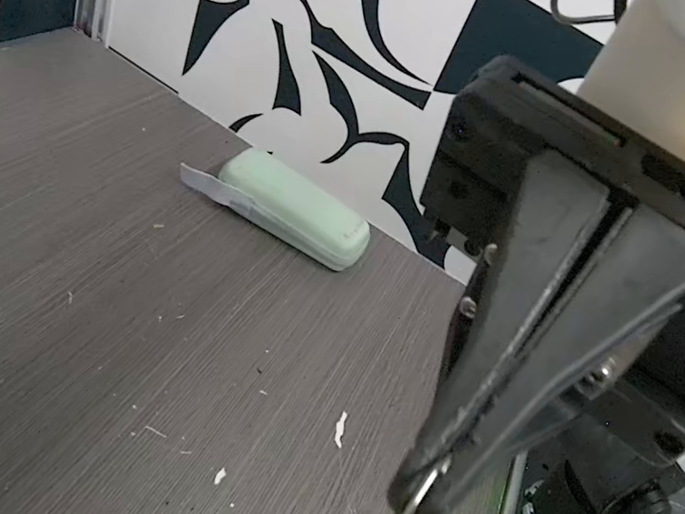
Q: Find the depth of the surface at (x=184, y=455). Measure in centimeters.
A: Roughly 45.6 cm.
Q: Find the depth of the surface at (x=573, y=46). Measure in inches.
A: Roughly 25.2 in.
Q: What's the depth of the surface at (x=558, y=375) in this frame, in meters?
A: 0.119 m, roughly.
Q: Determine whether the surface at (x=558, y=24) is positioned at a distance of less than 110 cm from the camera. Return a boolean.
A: true
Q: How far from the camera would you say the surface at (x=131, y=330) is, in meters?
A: 0.518 m.
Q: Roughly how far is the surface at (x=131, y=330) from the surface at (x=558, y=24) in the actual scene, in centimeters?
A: About 51.3 cm, straight-line.
